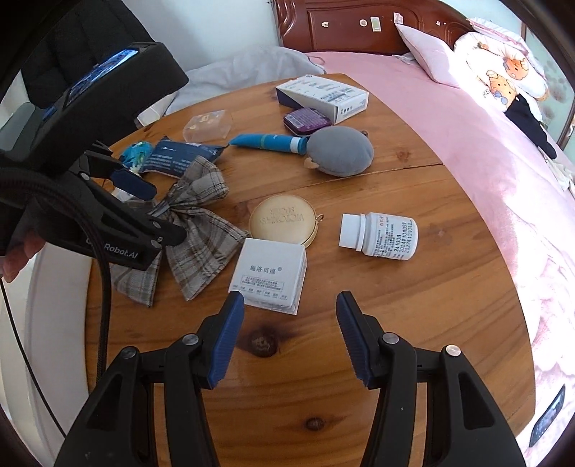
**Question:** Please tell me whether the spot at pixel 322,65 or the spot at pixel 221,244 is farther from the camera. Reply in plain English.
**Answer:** The spot at pixel 322,65 is further away.

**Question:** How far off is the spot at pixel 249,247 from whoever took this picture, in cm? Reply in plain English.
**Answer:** About 14.0 cm from the camera.

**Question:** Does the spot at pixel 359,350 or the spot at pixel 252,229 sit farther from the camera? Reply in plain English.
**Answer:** Farther: the spot at pixel 252,229

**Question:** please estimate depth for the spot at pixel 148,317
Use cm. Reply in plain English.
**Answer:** The spot at pixel 148,317 sits about 15.5 cm away.

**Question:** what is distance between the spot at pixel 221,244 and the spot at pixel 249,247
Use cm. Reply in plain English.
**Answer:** Straight line: 3.7 cm.

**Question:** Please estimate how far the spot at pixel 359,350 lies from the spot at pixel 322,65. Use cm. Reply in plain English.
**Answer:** Approximately 86.5 cm.

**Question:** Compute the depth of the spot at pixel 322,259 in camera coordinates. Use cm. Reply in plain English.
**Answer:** It's about 16.4 cm away.

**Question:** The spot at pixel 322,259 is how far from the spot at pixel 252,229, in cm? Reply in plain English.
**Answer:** About 5.8 cm.

